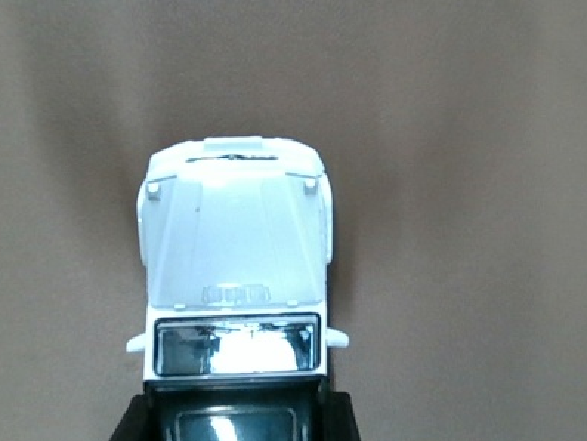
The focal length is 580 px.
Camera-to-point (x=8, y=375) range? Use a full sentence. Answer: From the viewpoint of this photo, point (x=8, y=375) is 18.4 centimeters away.
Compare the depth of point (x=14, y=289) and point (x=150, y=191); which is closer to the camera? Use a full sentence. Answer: Of point (x=14, y=289) and point (x=150, y=191), the lower depth value goes to point (x=150, y=191).
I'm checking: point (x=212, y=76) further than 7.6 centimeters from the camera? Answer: Yes
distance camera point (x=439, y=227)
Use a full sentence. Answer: Looking through the camera, point (x=439, y=227) is about 17.9 centimeters away.
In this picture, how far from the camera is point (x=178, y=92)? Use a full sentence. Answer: Point (x=178, y=92) has a depth from the camera of 16.1 centimeters.
